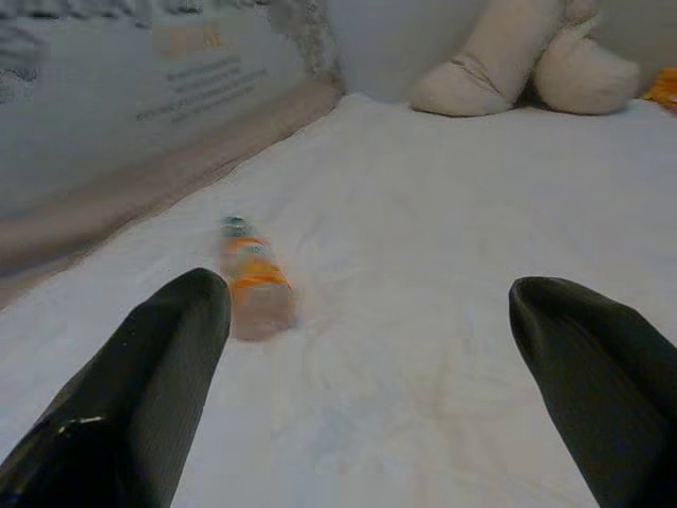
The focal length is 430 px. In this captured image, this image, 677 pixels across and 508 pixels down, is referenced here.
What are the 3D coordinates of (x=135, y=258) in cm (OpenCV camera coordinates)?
(-23.7, 1.0, 49.6)

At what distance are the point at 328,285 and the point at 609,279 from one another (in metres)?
0.276

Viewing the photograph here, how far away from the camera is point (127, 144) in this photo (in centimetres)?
60.7

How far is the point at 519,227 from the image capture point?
1.712 feet

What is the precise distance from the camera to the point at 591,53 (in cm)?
89.5

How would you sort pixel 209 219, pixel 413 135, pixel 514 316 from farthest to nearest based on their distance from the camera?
pixel 413 135 → pixel 209 219 → pixel 514 316

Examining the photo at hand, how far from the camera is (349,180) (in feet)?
2.254

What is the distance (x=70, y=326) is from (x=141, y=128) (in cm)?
34.4

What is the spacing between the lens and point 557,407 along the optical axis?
0.277 ft

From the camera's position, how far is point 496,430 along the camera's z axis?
283mm

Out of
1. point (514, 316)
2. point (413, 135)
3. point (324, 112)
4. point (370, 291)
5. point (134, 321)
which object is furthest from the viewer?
point (324, 112)

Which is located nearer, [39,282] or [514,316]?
[514,316]

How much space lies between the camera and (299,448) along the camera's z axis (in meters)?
0.279

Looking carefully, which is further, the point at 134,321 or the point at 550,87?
the point at 550,87

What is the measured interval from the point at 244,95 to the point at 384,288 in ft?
1.971

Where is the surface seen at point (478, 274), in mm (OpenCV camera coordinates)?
(141, 25, 437)

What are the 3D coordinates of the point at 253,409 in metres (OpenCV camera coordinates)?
(-0.062, 0.113, 0.306)

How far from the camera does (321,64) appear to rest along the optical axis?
3.752 feet

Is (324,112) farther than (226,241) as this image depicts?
Yes

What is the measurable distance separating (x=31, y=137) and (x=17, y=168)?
4.1 centimetres

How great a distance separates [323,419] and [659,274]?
36.1 cm

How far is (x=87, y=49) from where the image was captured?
546 millimetres

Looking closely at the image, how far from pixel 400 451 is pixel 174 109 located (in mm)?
622
